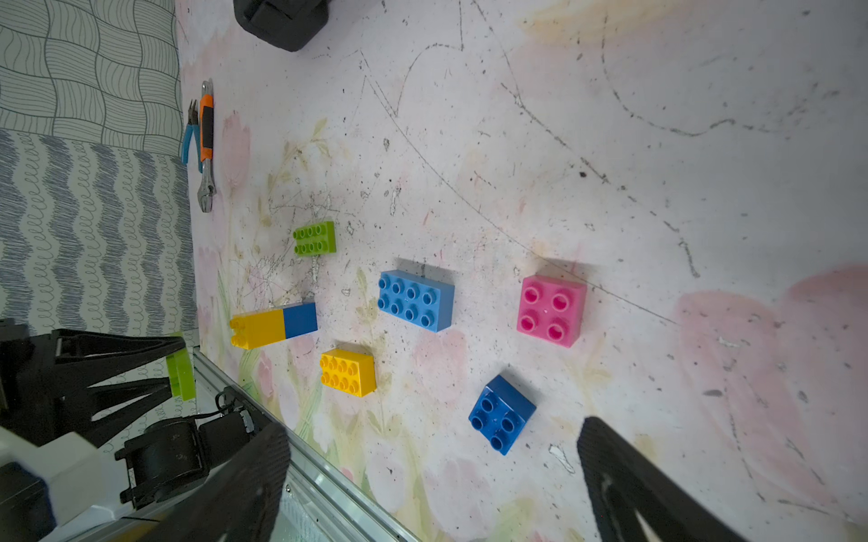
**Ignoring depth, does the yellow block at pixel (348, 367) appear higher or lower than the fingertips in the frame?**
Higher.

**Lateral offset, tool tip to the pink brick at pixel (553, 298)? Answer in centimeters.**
Right by 6.7 cm.

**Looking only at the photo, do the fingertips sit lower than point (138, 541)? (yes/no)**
No.

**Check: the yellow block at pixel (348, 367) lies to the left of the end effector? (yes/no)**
Yes.

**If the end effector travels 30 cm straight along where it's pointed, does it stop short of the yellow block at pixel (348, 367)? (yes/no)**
No.

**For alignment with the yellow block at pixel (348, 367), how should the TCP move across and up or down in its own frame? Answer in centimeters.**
Left by 8.2 cm and down by 12.8 cm.

